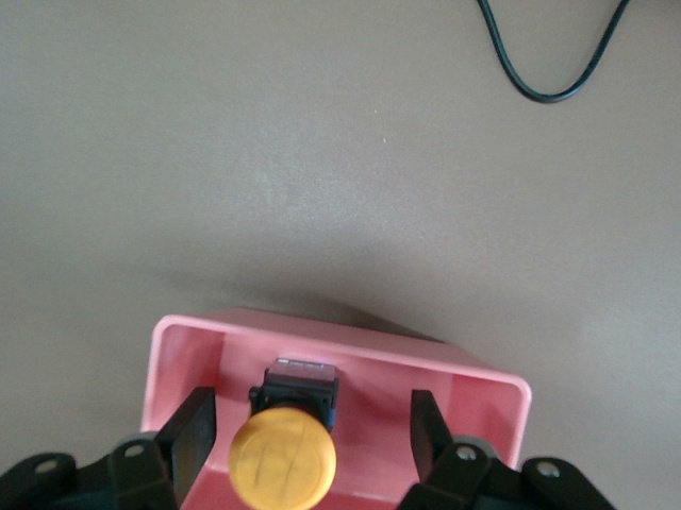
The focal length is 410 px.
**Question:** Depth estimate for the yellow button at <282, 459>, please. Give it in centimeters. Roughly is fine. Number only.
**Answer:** 14

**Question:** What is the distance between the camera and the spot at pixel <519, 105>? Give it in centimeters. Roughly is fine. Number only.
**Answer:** 22

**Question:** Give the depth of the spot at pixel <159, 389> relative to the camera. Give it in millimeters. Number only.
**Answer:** 156

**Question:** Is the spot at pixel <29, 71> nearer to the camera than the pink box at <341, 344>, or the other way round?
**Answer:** pink box at <341, 344>

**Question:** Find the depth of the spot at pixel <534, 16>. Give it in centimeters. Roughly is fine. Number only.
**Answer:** 22

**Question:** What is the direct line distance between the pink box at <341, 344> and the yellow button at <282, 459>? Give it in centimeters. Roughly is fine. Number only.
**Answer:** 4

